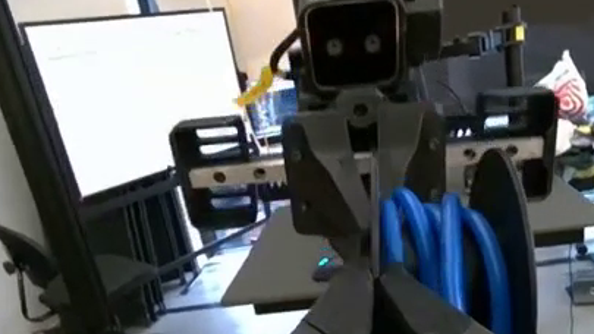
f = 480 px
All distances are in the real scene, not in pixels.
| Euclidean distance pixel [179, 227] to pixel [537, 123] | 3.2 meters |
| pixel [21, 219] camera depth | 3.0 meters |
| pixel [537, 123] depth from viewpoint | 0.2 meters |
